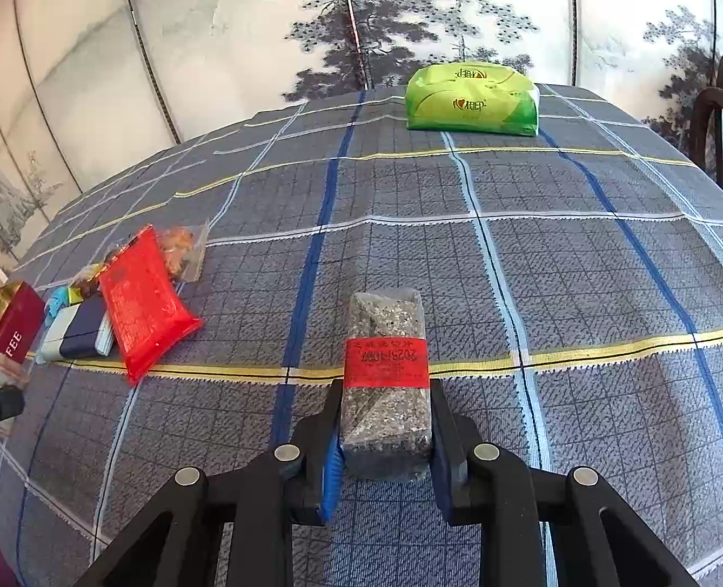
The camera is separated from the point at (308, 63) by 0.559 m.
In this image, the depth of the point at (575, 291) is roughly 0.142 m.
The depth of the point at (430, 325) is 0.148 m.
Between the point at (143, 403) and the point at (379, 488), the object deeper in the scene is the point at (143, 403).
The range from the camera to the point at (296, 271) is 0.193 m.
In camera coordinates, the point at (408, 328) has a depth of 0.108 m.
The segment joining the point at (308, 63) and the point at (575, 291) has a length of 0.666 m.
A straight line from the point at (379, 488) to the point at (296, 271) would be 0.129 m long.
